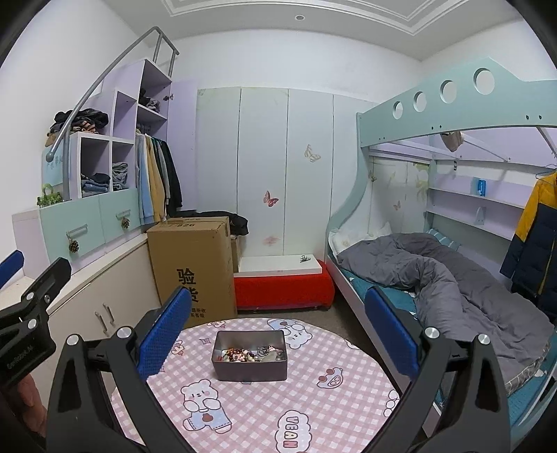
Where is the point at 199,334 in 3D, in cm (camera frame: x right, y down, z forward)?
(-20.2, 27.7, 47.9)

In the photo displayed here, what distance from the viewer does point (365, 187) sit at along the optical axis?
1.75 m

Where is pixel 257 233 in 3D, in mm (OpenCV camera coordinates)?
(-171, 50, 1806)

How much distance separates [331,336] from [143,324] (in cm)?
50.5

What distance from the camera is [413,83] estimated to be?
1.58m

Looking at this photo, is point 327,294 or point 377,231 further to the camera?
point 377,231

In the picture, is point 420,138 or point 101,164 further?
point 420,138

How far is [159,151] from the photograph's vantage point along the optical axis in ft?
4.14

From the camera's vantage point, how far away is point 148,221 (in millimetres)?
1137

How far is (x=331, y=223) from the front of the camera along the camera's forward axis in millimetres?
1809

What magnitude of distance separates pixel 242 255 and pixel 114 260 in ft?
3.82

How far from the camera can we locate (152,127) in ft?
4.63

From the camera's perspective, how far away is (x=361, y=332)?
1350 mm

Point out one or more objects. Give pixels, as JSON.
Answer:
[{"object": "bunk bed", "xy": [510, 107]}, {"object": "grey metal tin", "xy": [250, 360]}]

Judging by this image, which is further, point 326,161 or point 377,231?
point 377,231

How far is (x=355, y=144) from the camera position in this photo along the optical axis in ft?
5.51

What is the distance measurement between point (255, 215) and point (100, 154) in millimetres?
1262

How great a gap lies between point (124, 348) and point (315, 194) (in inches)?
70.08
